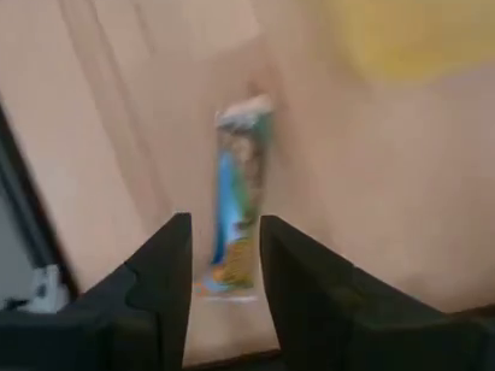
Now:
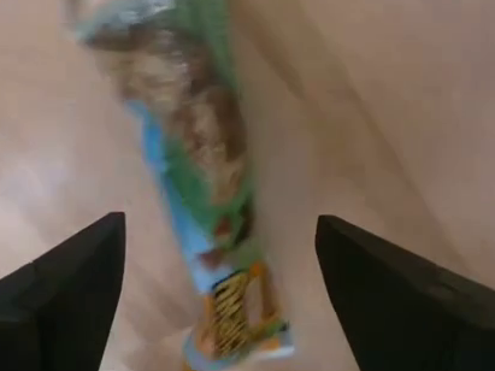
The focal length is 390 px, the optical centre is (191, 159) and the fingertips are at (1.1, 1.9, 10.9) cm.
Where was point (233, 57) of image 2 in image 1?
[265, 146]
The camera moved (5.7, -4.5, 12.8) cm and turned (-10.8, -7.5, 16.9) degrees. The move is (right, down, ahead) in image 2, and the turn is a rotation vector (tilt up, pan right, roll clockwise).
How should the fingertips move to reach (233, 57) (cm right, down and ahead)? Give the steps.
In image 1: (265, 146)
Lens distortion: small
With the camera's turn undone = (265, 146) rotated by (10.8, 7.5, -16.9) degrees = (303, 40)
Parallax in x = 303 - 233 = 70 px
Pixels from centre = 303 - 191 = 112 px
Depth = (focal length * move right - pixels from centre * move ahead) / parallax = (390 * 5.7 - 112 * 12.8) / 70 = (2223 - 1433.6) / 70 = 789.4 / 70 = 11.3 cm
Right of the camera = (x - centre x) * depth / focal length = (233 - 191) * 11.3 / 390 = 1.2 cm
Down from the camera = (y - centre y) * depth / focal length = (57 - 159) * 11.3 / 390 = -3.0 cm
Offset = (right, down, depth) - fingertips = (1.2, -3.0, 11.3) - (1.1, 1.9, 10.9) = (0.1, -4.9, 0.4) cm
Is that point where the fingertips would close? no
